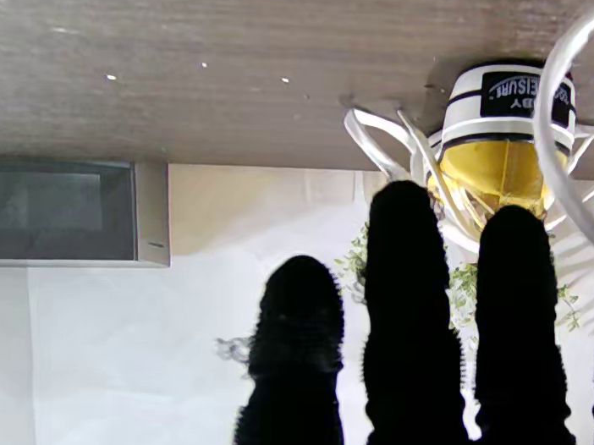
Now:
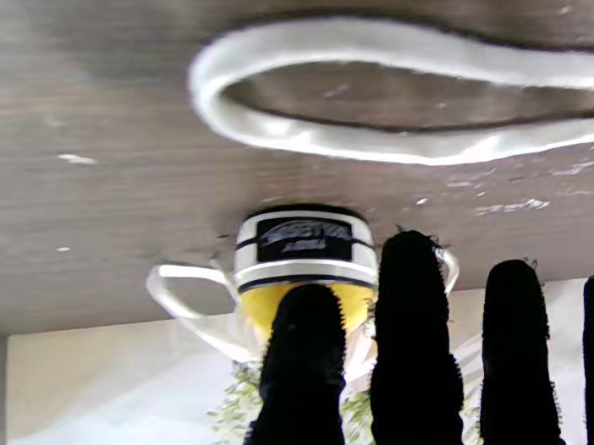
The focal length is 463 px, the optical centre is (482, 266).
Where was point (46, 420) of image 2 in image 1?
[201, 244]
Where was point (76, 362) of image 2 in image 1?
[226, 197]
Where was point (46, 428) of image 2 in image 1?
[202, 250]
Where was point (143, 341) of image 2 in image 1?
[282, 187]
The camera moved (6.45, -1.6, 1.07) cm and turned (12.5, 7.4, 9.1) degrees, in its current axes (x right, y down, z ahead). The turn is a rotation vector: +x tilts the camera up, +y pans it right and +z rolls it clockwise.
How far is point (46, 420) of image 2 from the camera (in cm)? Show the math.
Same point in image 1: (201, 244)
Lens distortion: too large to triangulate
Depth by eye ≈ 46.4 cm
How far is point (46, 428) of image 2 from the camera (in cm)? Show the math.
Same point in image 1: (202, 250)
Lens distortion: too large to triangulate
Depth by eye ≈ 46.2 cm
